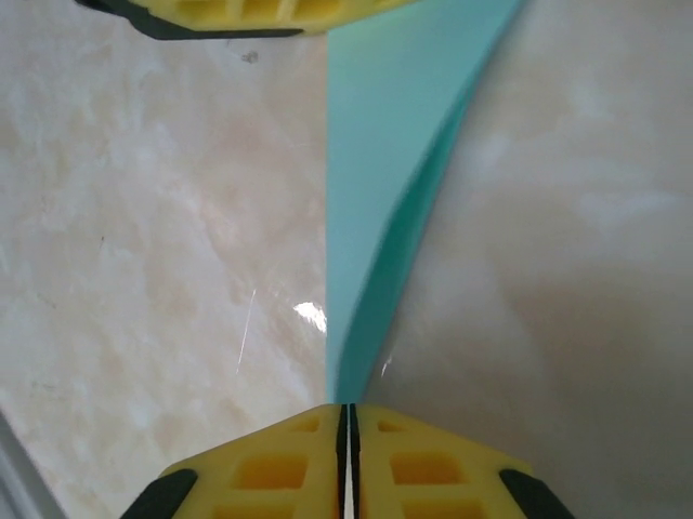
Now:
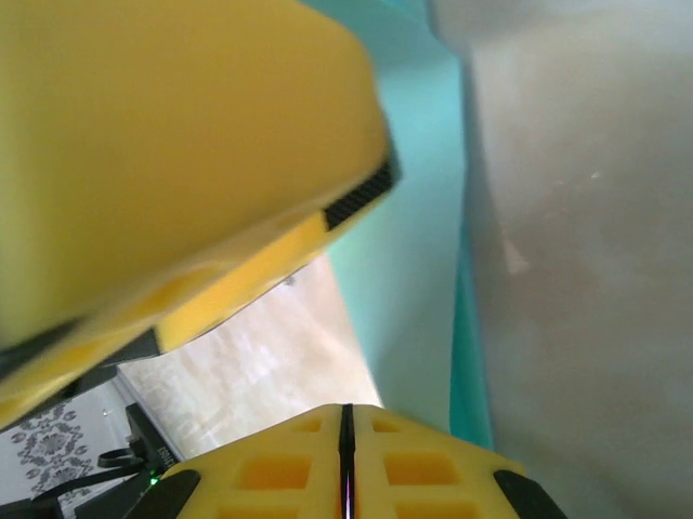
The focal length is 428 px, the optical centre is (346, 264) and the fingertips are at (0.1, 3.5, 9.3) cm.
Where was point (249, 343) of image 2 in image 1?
[140, 118]
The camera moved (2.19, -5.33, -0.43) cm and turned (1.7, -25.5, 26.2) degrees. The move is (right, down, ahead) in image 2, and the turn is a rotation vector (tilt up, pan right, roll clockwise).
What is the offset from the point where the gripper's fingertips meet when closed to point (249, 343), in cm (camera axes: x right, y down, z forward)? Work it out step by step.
Same point in image 1: (140, 118)
Lens distortion: small
Corrected for the turn = (140, 118) rotated by (-1.7, 25.5, -26.2) degrees = (306, 201)
Parallax in y = 201 - 343 = -142 px
Pixels from centre = 201 - 264 = -63 px
Depth = (focal length · move down - pixels from centre · move ahead) / parallax = (428 · (-5.33) - (-63) · (-0.43)) / (-142) = (-2281.24 - 27.09) / (-142) = -2308.33 / (-142) = 16.3 cm
Right of the camera = (x - centre x) · depth / focal length = (249 - 346) · 16.3 / 428 = -3.7 cm
Down from the camera = (y - centre y) · depth / focal length = (343 - 264) · 16.3 / 428 = 3.0 cm
Offset = (right, down, depth) - fingertips = (-3.7, 3.0, 16.3) - (0.1, 3.5, 9.3) = (-3.8, -0.5, 7.0) cm
Between the fingers? no
